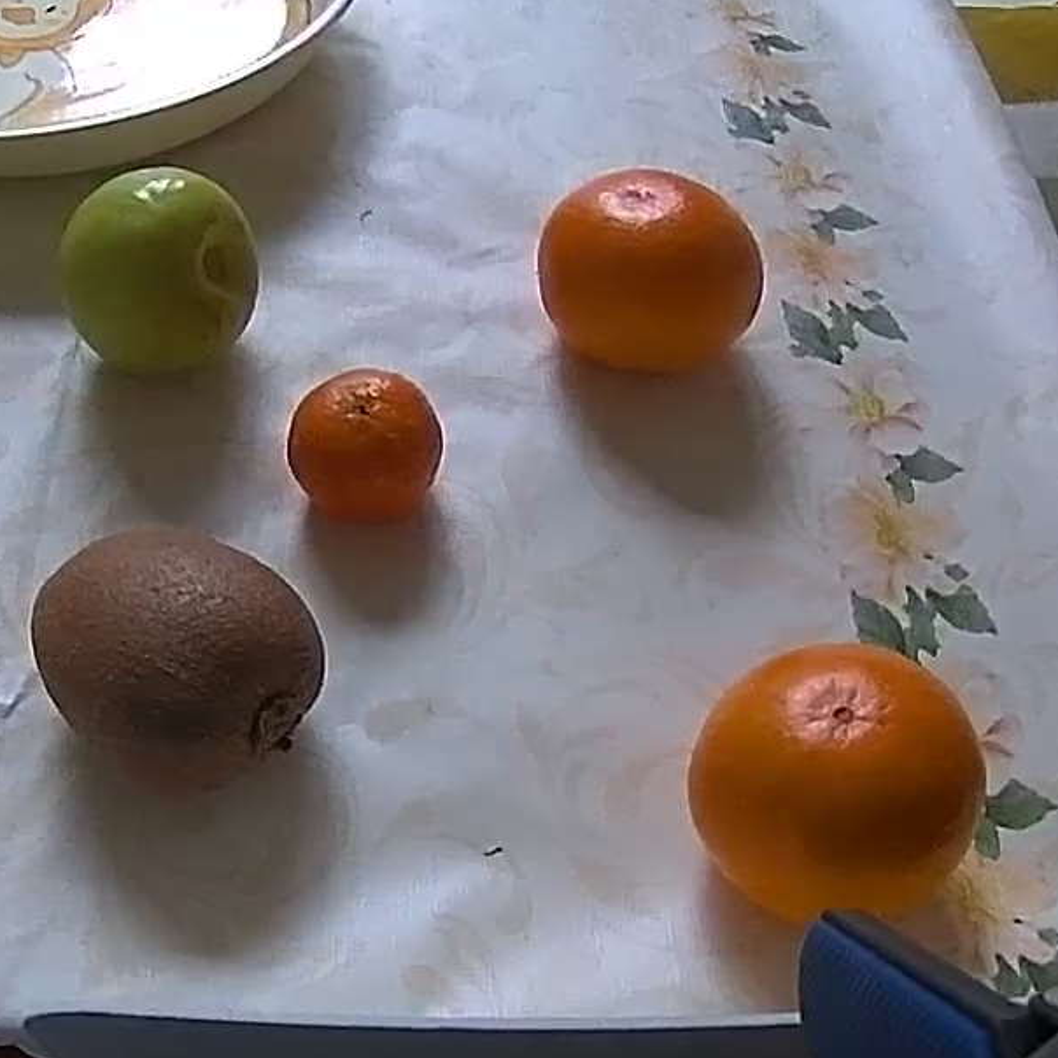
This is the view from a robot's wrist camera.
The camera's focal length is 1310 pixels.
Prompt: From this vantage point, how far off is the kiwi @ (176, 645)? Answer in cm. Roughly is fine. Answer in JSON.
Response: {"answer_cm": 25}

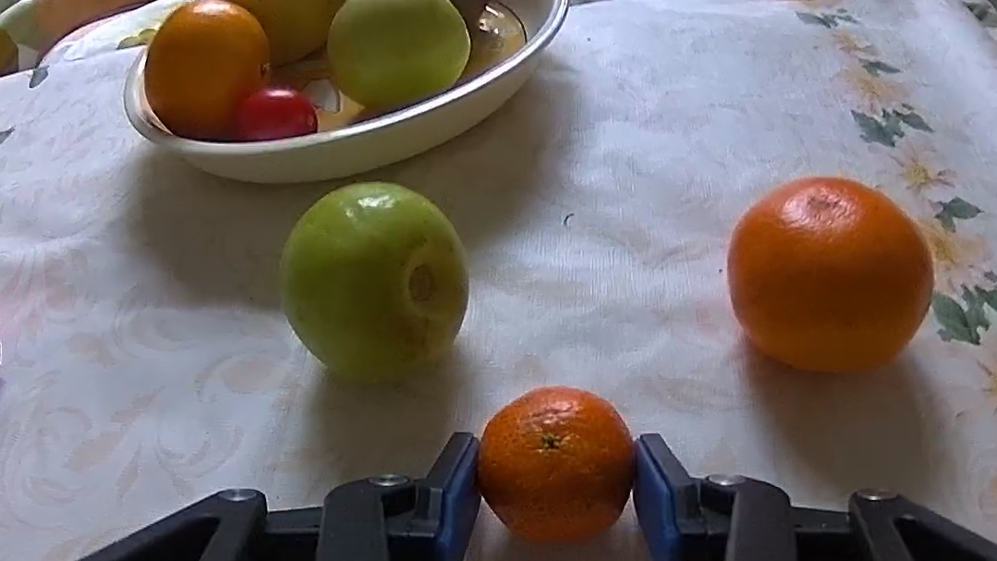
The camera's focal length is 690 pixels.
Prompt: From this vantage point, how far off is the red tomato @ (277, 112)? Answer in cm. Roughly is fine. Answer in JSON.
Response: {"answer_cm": 23}

